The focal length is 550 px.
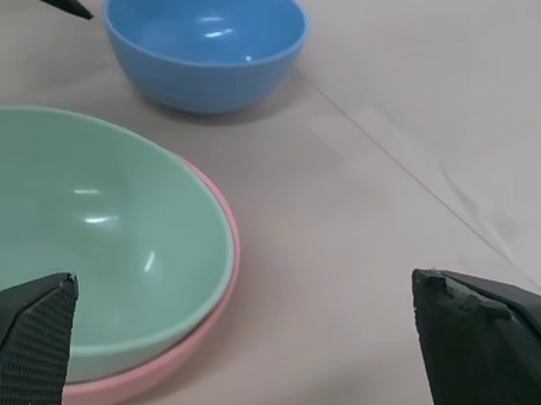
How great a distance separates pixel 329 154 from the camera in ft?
1.243

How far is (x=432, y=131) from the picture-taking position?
0.420 m

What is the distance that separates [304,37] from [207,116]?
3.20 inches

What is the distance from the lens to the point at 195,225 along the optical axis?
0.246 m

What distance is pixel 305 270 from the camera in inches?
11.79

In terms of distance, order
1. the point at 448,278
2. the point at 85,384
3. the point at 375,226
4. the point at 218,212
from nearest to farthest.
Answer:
the point at 448,278, the point at 85,384, the point at 218,212, the point at 375,226

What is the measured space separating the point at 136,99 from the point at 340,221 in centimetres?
16.3

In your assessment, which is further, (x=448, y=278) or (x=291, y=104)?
(x=291, y=104)

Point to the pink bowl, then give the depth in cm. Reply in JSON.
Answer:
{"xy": [154, 374], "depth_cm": 19.0}

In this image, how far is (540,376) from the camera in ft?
0.222

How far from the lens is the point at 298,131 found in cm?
38.9

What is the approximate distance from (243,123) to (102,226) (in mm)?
149

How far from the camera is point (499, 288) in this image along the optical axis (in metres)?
0.086

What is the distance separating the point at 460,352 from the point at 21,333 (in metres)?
0.063

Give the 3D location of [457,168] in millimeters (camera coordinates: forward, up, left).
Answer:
(394, 23, -125)

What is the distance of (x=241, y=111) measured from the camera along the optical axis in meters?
0.393

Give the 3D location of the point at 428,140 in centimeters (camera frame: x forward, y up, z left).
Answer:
(41.1, 4.4, -11.0)
